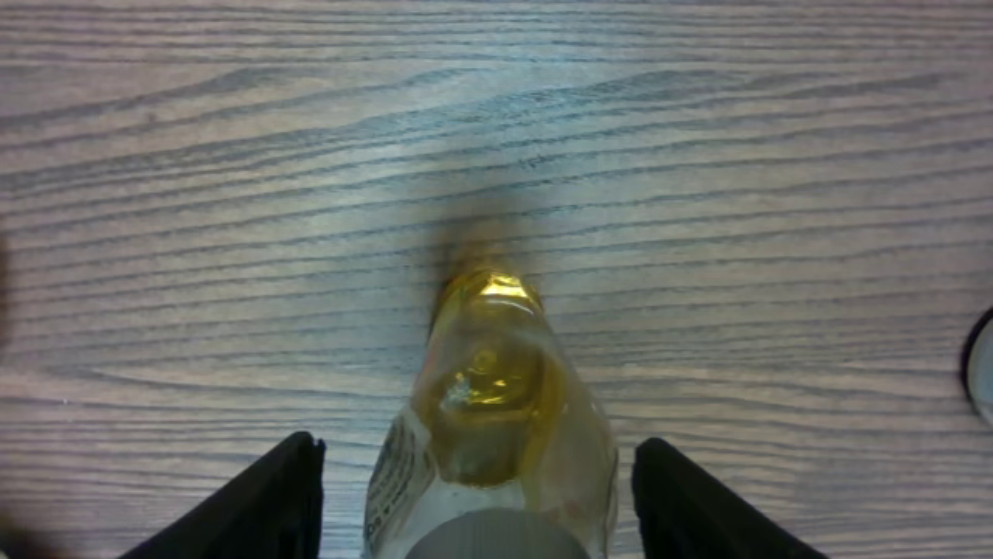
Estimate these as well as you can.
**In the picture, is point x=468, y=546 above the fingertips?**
no

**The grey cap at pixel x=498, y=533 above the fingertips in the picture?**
no

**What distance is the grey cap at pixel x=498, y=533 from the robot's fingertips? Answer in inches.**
1

